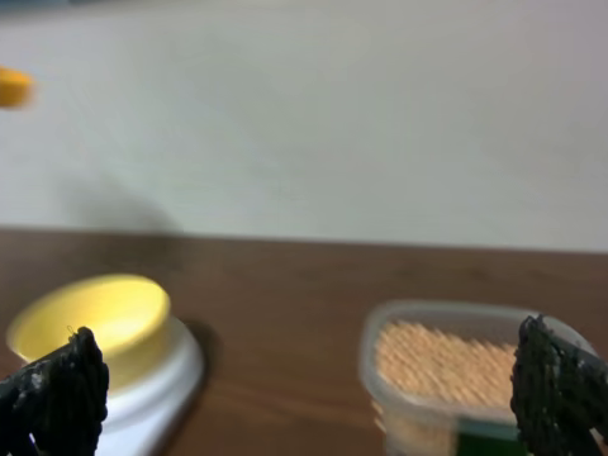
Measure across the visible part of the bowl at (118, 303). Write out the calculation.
Actual size ≈ 12.8 cm
Edge pixels: (36, 301), (170, 350)
Size in the image = √((170 − 36)² + (350 − 301)²) = 143 px
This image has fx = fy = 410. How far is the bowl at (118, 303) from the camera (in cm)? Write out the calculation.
Depth = focal length × actual size / size in the image = 410 × 12.8 / 143 = 36.7 cm
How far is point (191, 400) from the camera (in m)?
0.360
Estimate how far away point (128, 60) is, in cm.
60.5
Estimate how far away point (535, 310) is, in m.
0.436
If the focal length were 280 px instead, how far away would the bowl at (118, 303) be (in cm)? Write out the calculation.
Depth = focal length × actual size / size in the image = 280 × 12.8 / 143 = 25.1 cm
